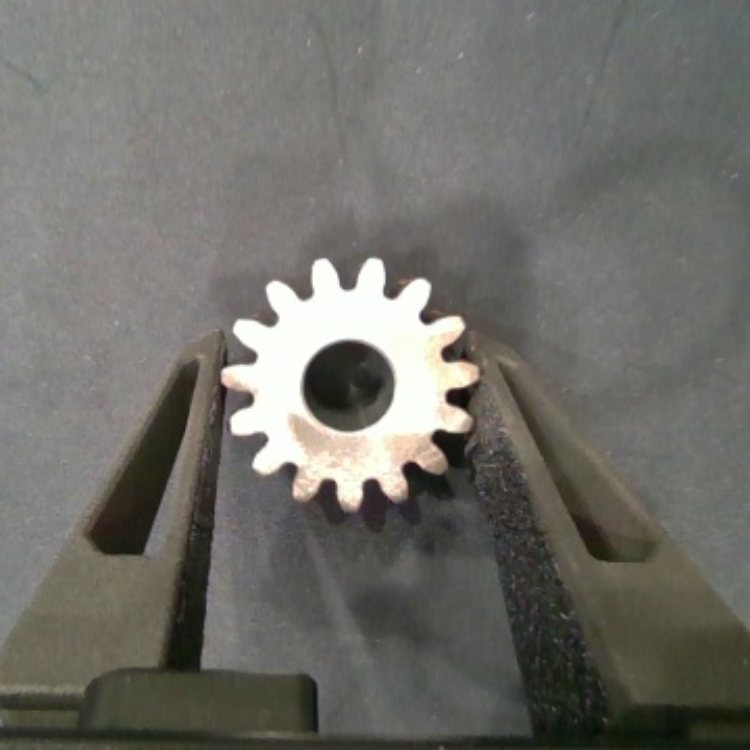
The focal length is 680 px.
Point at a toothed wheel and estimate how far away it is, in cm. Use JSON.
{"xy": [348, 382], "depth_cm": 12.8}
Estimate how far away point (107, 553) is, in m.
0.08
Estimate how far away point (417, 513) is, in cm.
14.1
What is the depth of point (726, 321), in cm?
13.1
